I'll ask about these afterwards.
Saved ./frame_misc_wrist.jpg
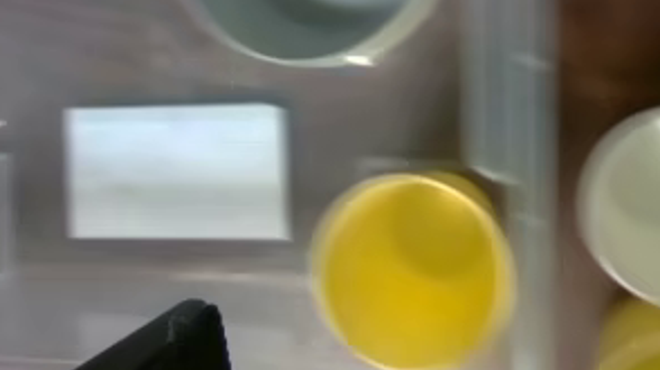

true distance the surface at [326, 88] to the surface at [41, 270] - 19.9cm
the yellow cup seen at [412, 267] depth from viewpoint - 36.7cm
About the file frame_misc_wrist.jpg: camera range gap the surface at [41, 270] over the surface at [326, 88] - 6.9cm
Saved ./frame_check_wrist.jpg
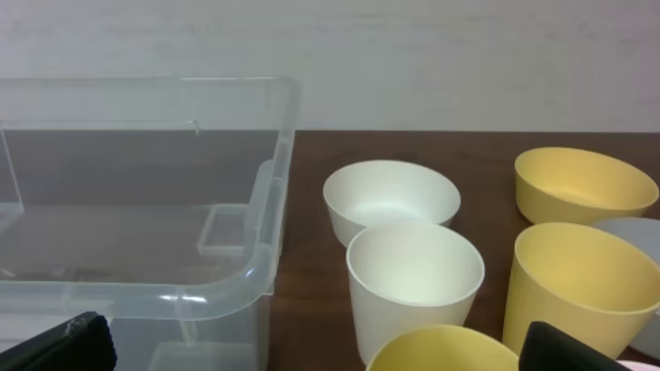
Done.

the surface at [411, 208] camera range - 43.1cm
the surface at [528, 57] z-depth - 56.5cm
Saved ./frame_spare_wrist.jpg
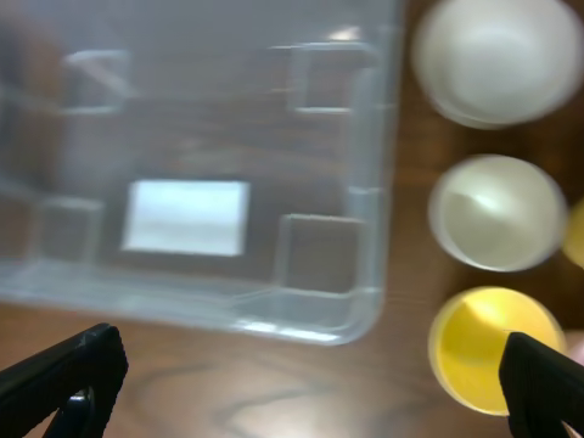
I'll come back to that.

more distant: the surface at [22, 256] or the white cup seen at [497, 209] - the surface at [22, 256]
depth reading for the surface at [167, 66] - 42.8cm
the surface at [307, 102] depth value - 38.1cm
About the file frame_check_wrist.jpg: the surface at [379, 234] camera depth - 27.0cm
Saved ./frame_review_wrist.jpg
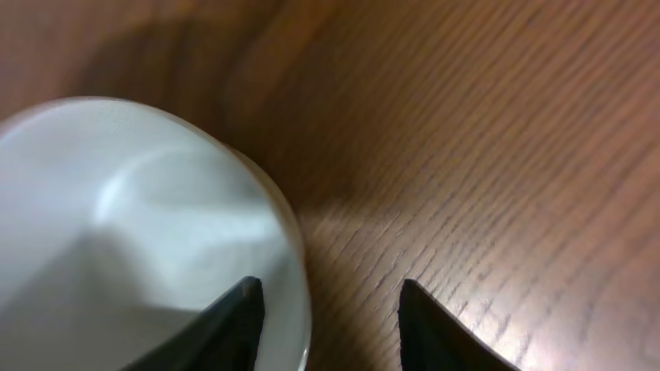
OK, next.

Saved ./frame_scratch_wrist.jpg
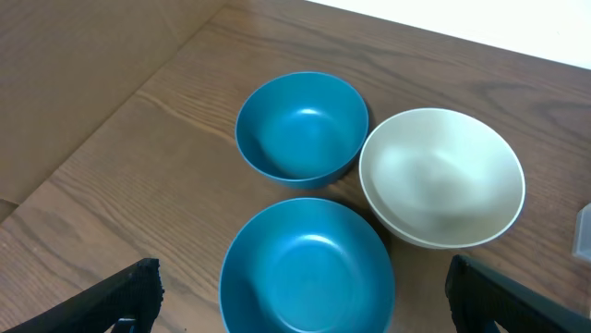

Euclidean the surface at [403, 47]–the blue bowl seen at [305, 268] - 39.8cm
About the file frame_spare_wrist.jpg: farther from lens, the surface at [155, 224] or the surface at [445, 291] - the surface at [155, 224]
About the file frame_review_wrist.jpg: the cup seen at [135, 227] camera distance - 13.4cm
